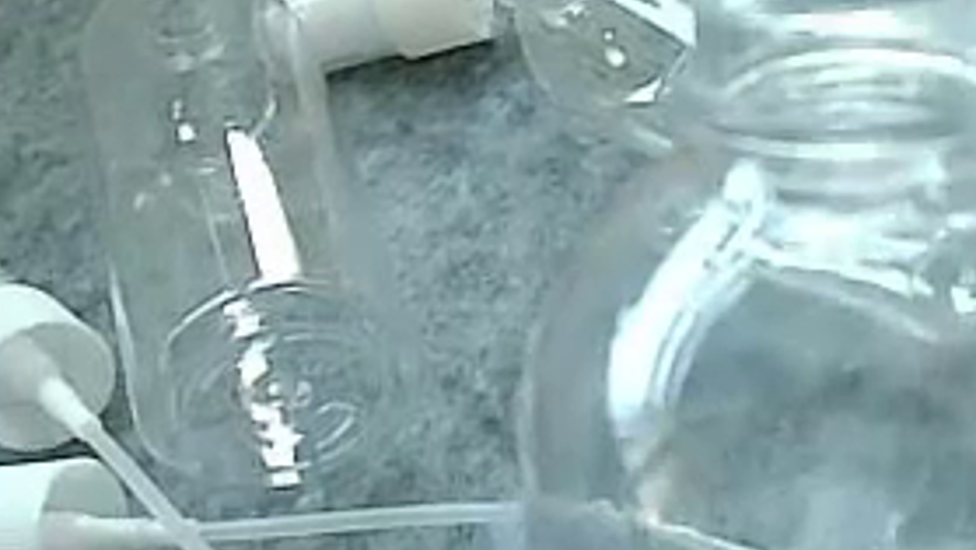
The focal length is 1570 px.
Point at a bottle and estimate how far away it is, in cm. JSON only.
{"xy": [257, 331], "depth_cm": 26.7}
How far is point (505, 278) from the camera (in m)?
0.262
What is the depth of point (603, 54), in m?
0.270
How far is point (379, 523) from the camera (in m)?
0.236
